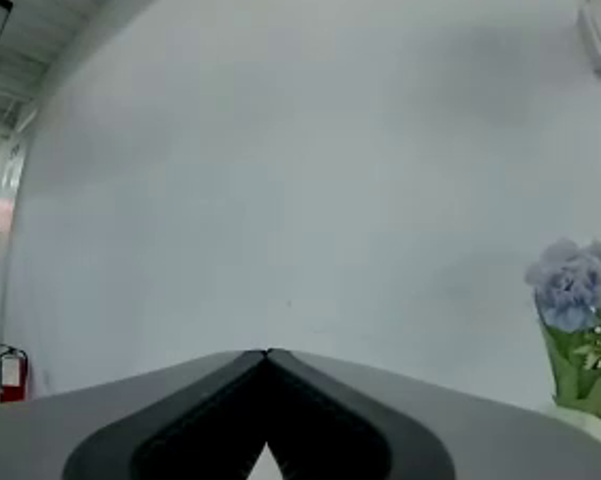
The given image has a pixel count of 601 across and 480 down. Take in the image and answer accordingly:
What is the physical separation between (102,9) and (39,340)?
6.442 ft

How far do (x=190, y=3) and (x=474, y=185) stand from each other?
103.0cm

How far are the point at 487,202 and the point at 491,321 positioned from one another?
0.149 m

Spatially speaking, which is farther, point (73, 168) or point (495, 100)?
point (73, 168)

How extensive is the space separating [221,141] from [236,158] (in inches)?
2.87

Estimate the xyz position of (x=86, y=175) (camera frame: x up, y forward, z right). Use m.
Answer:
(0.242, 1.101, -0.856)

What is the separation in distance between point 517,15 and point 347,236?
0.429m

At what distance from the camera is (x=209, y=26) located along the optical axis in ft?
2.517

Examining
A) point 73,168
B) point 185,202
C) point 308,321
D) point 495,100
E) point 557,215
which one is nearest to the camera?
point 557,215

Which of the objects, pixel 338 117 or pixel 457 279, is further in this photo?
pixel 338 117

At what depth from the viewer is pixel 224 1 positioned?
0.749m

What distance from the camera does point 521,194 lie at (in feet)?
1.209

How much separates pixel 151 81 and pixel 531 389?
1178mm

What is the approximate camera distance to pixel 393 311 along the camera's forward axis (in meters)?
0.446

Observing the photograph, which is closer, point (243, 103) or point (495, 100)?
point (495, 100)

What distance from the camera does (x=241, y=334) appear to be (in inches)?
23.08

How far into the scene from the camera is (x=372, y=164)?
0.481 metres

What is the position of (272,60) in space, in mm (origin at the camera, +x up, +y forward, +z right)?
(382, 618, -54)

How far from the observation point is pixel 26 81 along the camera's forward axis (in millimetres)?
2151

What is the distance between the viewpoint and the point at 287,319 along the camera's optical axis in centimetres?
53.6

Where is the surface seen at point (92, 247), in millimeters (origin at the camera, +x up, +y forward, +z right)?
(-42, 976, -710)

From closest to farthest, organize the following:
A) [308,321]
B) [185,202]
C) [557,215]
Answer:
[557,215] < [308,321] < [185,202]

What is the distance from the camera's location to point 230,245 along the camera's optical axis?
62.3 cm
